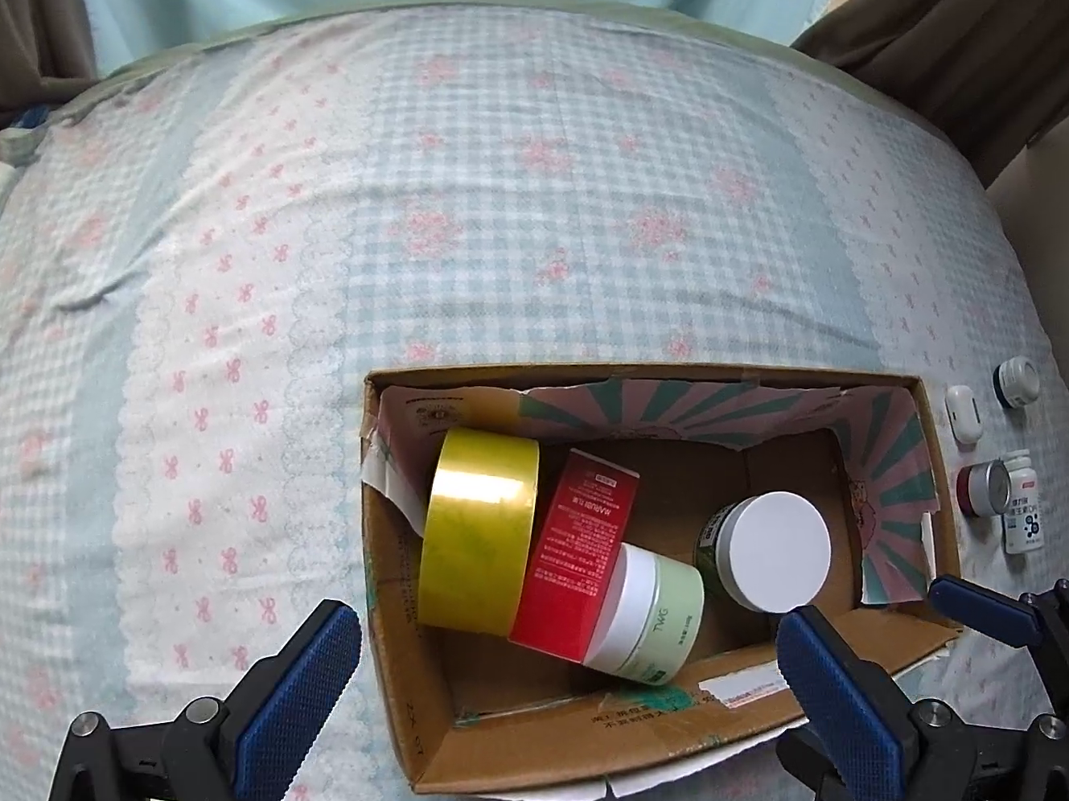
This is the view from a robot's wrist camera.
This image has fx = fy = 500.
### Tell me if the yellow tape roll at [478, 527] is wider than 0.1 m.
no

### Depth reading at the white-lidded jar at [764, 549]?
The camera is 0.253 m from the white-lidded jar at [764, 549].

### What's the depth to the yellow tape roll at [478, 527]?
I'd estimate 0.189 m.

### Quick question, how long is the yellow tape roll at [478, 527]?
around 0.086 m

